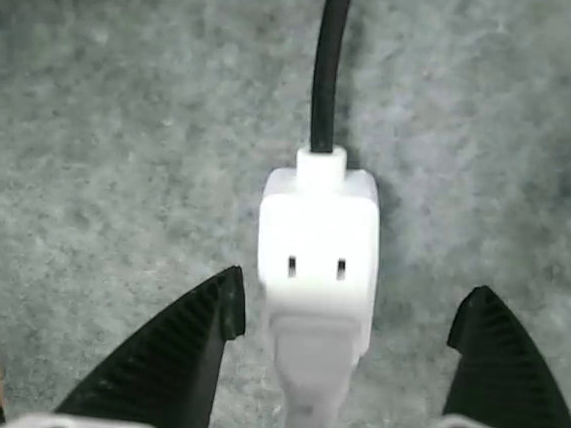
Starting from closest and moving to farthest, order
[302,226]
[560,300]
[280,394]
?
[302,226] < [560,300] < [280,394]

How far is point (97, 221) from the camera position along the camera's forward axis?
0.453 ft

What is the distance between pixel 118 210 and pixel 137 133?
2.7cm

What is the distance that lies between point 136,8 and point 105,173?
0.153 ft

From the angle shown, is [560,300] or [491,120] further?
[560,300]

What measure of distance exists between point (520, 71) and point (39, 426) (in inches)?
4.54

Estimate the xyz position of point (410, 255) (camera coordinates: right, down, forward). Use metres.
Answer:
(0.035, 0.012, 0.128)

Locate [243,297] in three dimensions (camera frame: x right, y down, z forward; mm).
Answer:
(-11, 22, 119)

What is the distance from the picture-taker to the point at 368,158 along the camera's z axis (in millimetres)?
116

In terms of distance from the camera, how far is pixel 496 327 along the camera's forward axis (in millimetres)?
102

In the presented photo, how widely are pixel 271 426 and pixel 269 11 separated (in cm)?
14.8

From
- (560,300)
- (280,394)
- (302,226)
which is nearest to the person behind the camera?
(302,226)

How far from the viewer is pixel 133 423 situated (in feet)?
0.26

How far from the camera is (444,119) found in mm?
108

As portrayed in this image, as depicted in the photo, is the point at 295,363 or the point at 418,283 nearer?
the point at 295,363

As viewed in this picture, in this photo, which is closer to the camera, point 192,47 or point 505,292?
point 192,47

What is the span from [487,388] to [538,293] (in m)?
0.06

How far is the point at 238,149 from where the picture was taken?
11.9cm

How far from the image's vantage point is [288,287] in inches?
4.40

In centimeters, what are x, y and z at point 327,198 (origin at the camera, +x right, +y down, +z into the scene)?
(1.0, -0.3, 10.3)

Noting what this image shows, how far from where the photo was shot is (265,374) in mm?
162

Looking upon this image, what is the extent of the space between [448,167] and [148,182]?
8.1 cm

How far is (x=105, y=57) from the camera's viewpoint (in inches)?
4.41
